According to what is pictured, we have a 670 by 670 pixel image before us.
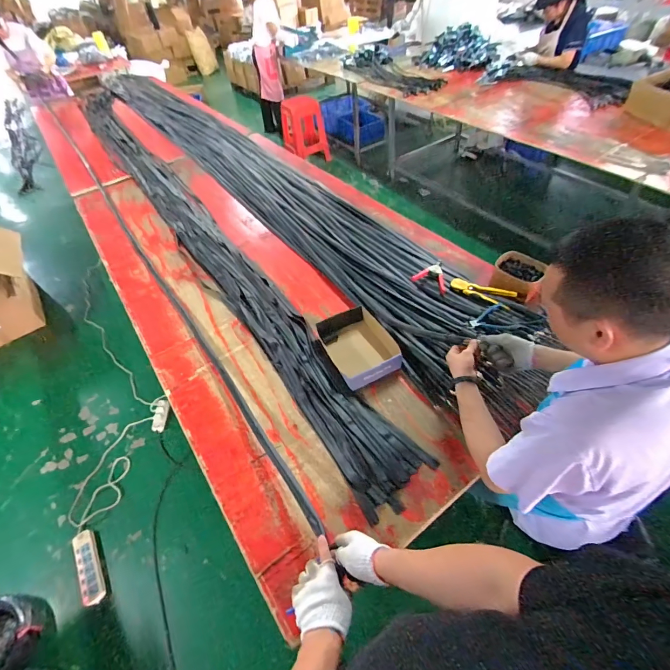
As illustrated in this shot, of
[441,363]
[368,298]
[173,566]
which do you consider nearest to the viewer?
[441,363]

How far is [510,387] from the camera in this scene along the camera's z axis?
90.9cm

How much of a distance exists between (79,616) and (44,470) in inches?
29.52

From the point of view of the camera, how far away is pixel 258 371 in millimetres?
1140

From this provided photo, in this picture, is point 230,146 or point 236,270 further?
point 230,146

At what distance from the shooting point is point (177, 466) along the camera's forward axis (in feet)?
5.697

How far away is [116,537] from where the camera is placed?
5.112ft

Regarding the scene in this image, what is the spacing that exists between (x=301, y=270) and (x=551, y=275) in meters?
1.055

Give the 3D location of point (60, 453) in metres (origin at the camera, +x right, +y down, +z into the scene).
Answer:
(-1.405, 0.608, 1.835)

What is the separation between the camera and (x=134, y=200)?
1.936 m

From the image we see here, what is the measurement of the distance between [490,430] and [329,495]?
40.9 centimetres

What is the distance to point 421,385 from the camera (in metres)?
1.026

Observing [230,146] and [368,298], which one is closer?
[368,298]

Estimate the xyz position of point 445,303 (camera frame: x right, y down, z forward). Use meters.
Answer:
(0.364, -0.102, 1.183)

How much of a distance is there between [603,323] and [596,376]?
14.6 centimetres

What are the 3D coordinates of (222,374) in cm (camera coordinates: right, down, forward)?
(-34.9, 12.3, 111.4)

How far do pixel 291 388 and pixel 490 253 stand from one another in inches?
66.99

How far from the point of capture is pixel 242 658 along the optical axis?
4.232ft

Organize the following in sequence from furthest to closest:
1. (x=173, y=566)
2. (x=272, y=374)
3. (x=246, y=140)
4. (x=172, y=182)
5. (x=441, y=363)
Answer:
(x=246, y=140), (x=172, y=182), (x=173, y=566), (x=272, y=374), (x=441, y=363)

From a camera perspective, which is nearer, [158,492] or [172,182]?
[158,492]

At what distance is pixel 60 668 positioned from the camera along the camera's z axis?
1270 mm

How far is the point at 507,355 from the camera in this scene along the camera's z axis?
894mm

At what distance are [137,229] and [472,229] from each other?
7.145 feet
